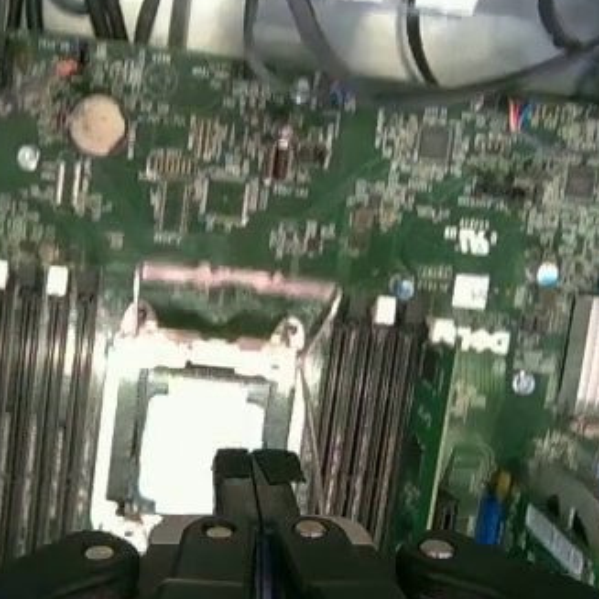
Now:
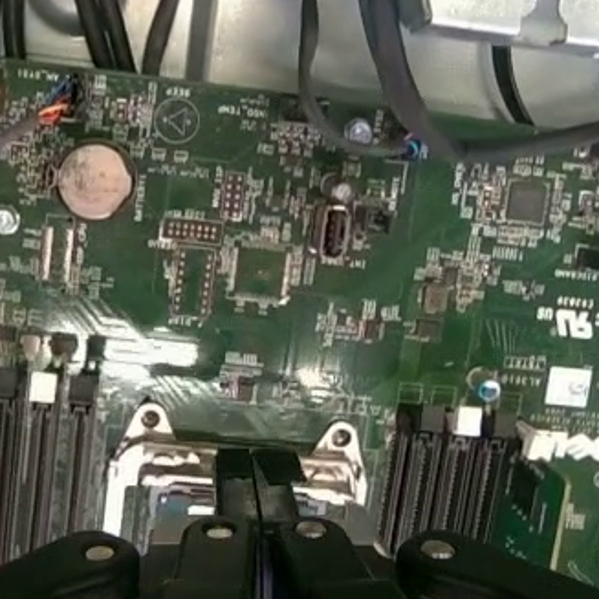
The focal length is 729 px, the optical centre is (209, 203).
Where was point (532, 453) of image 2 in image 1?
[435, 335]
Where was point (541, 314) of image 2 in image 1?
[447, 233]
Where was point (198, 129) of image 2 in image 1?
[177, 85]
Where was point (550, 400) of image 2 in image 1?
[456, 302]
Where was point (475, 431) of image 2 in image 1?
[391, 319]
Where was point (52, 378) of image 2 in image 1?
[64, 273]
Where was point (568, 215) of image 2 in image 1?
[467, 154]
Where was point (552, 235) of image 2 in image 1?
[454, 170]
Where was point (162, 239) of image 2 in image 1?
[148, 172]
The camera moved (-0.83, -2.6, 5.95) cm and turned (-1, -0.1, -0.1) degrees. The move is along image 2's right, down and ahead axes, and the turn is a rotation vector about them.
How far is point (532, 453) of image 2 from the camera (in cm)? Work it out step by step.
Match in image 1: (435, 335)
Lens distortion: small
Without the rotation = (435, 335) rotated by (1, 0.1, 0.1) degrees = (435, 322)
Disparity in y = 322 - 453 = -131 px
Pixels from centre = 322 - 203 = 119 px
Depth = (focal length * move down - pixels from centre * move ahead) / disparity = (729 * (-2.6) - 119 * 5.95) / (-131) = (-1895.4 - 708.05) / (-131) = -2603.45 / (-131) = 19.9 cm
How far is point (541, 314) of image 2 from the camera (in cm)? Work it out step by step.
Match in image 1: (447, 233)
Lens distortion: small
Without the rotation = (447, 233) rotated by (1, 0.1, 0.1) degrees = (448, 221)
Disparity in x = 448 - 541 = -93 px
Pixels from centre = 448 - 209 = 239 px
Depth = (focal length * move right - pixels from centre * move ahead) / disparity = (729 * (-0.83) - 239 * 5.95) / (-93) = (-605.07 - 1422.05) / (-93) = -2027.12 / (-93) = 21.8 cm
